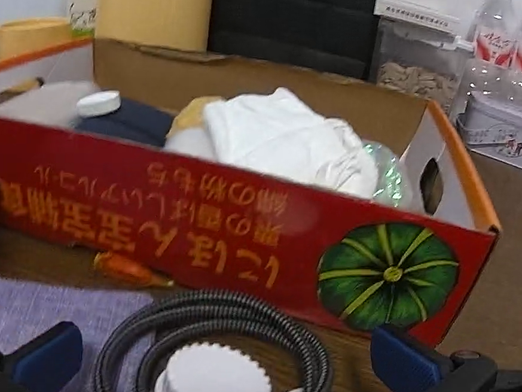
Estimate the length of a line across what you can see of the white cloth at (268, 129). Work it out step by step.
Physical span: about 9.2 cm
Opposite edges: (203, 113), (370, 155)
Span in pixels = sqrt((370 - 203)^2 + (155 - 113)^2) = 172 px
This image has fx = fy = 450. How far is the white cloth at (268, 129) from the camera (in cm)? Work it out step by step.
Distance = focal length * physical span / span in pixels = 450 * 9.2 / 172 = 24.1 cm
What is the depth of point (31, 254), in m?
0.219
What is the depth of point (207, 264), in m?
0.199
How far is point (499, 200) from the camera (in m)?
0.362
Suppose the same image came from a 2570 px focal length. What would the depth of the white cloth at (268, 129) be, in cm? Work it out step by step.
Distance = focal length * physical span / span in pixels = 2570 * 9.2 / 172 = 137.5 cm
